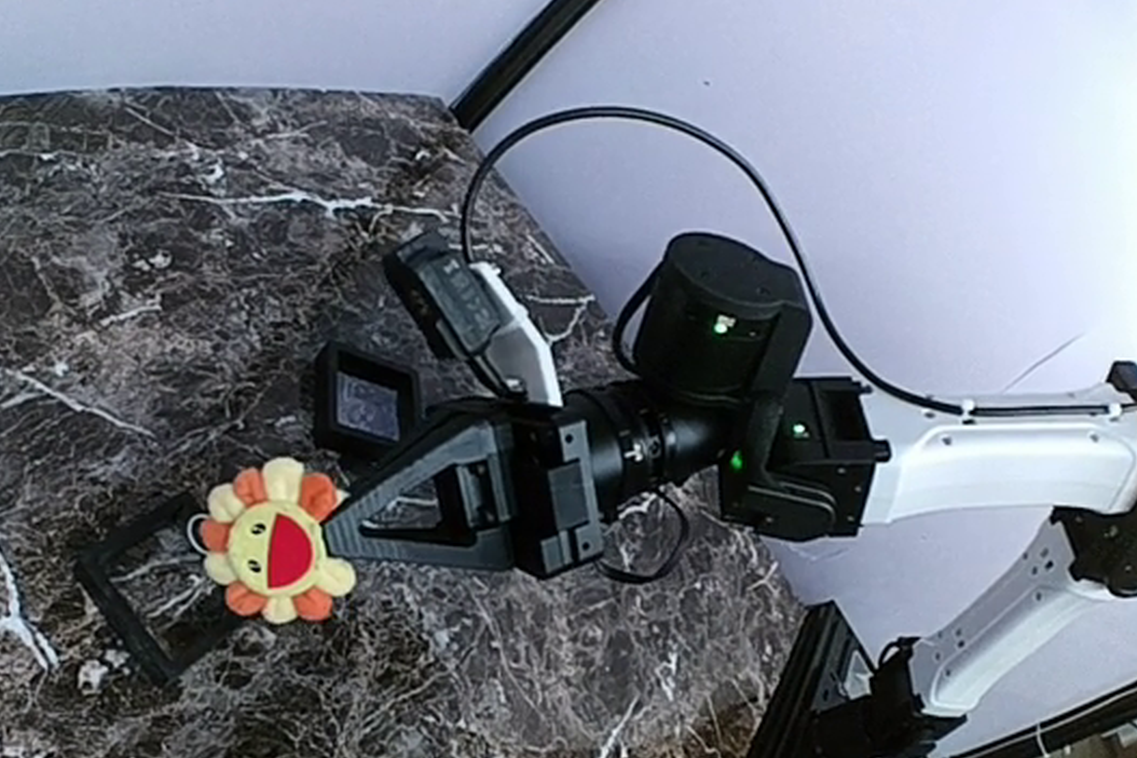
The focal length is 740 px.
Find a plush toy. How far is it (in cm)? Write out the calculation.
Position in the image: (262, 534)
Edges: (263, 465), (288, 621)
Size in the image = √((288 − 263)² + (621 − 465)²) = 158 px
True size ≈ 6.3 cm
Distance = focal length × true size / size in the image = 740 × 6.3 / 158 = 29.5 cm
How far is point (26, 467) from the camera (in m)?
0.31
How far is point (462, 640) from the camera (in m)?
0.43
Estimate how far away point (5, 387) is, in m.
0.31
